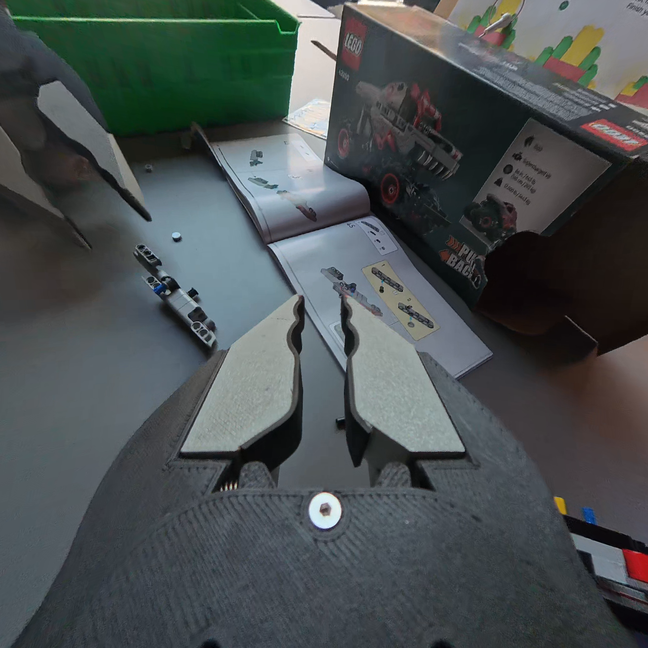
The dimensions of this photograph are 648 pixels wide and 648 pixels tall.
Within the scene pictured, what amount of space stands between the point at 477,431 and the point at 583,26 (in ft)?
1.26

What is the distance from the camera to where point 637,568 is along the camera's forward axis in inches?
3.67

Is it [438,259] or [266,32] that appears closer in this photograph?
[438,259]

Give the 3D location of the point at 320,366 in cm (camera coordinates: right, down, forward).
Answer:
(-0.2, 3.3, 21.2)

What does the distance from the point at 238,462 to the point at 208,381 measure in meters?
0.03

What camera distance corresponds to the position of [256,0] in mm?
373

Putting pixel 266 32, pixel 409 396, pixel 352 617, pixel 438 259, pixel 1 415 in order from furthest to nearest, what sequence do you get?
pixel 266 32
pixel 438 259
pixel 1 415
pixel 409 396
pixel 352 617

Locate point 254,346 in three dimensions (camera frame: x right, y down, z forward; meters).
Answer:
(-0.025, 0.008, 0.097)

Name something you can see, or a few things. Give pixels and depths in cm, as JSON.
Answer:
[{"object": "green parts bin", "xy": [158, 59], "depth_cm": 28.6}, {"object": "open instruction booklet", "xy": [350, 252], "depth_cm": 27.0}]

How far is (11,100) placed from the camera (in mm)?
193

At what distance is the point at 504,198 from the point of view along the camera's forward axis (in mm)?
197

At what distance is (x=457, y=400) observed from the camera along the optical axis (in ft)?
0.25

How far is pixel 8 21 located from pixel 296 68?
467mm

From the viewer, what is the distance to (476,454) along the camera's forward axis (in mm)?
63

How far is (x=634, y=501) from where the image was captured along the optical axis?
189 millimetres

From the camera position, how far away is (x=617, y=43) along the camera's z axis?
8.96 inches

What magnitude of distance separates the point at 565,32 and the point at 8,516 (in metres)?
0.54

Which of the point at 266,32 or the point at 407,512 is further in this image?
the point at 266,32
